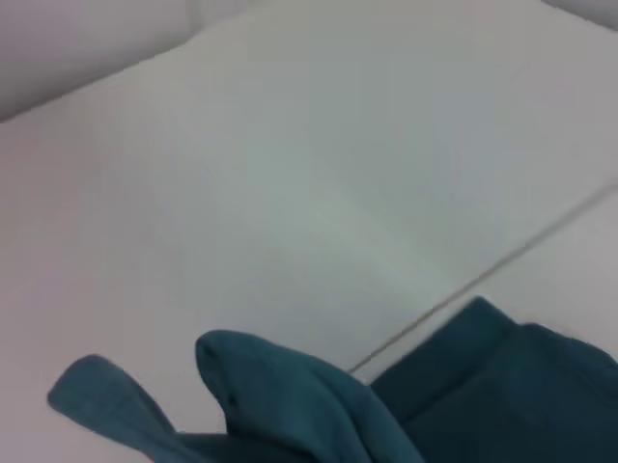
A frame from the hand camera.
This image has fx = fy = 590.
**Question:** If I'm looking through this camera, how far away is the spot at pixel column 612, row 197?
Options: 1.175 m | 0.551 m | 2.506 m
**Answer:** 0.551 m

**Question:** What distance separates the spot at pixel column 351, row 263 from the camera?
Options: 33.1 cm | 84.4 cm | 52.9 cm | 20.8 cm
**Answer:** 52.9 cm

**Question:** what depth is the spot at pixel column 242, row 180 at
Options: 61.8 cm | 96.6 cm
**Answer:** 61.8 cm

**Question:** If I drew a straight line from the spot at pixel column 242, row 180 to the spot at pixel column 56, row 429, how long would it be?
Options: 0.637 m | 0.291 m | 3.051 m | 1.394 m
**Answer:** 0.291 m

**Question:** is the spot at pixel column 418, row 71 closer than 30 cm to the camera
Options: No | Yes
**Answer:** No

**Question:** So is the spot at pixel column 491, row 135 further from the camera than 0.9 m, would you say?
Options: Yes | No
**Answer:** No

